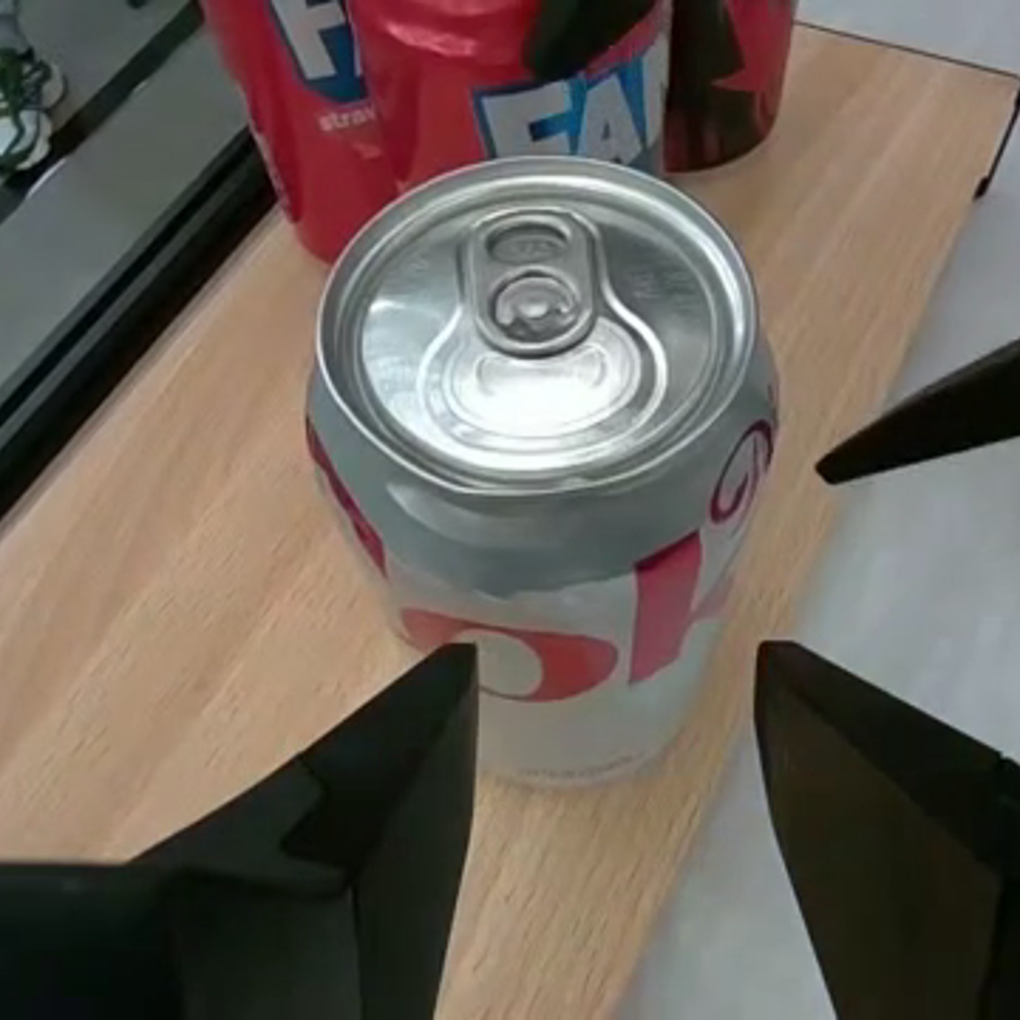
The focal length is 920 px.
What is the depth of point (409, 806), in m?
0.07
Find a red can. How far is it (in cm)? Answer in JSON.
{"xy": [729, 52], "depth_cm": 24.9}
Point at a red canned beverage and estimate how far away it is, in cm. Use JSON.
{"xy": [502, 75], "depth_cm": 17.6}
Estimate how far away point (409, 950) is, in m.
0.07
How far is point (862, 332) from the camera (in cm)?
25.6
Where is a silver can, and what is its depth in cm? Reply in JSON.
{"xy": [539, 429], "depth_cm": 10.0}
